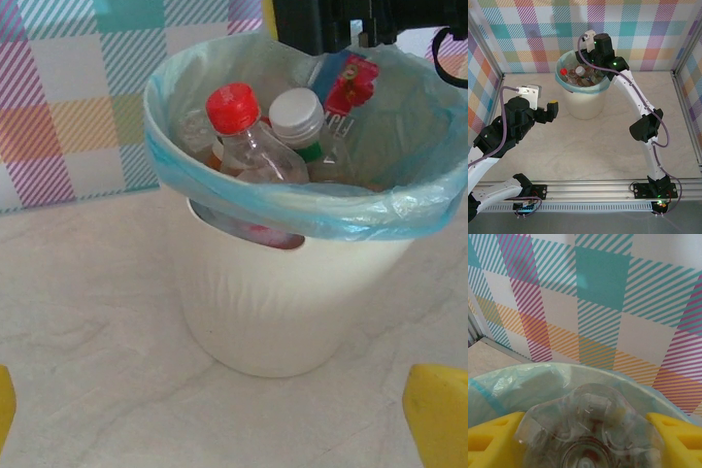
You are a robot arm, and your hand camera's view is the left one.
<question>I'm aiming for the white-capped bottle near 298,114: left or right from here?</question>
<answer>right</answer>
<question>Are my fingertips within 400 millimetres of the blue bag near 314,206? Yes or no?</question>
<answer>yes</answer>
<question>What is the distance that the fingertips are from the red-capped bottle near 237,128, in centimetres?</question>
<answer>18.8 centimetres</answer>
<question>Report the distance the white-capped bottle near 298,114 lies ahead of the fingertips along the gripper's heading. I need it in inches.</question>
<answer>10.1 inches</answer>
